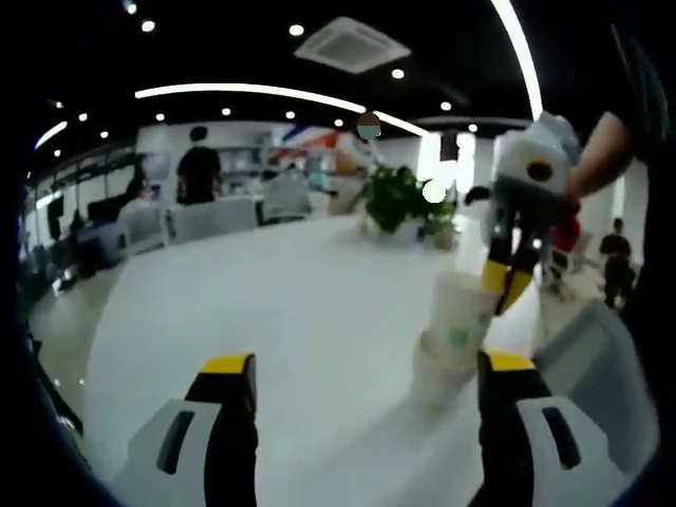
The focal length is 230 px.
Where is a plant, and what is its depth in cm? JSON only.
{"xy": [393, 195], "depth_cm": 76.3}
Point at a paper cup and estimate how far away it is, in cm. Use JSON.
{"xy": [463, 308], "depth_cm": 16.8}
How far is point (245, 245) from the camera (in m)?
0.816
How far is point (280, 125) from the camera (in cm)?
432.9
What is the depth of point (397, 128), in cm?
546.0
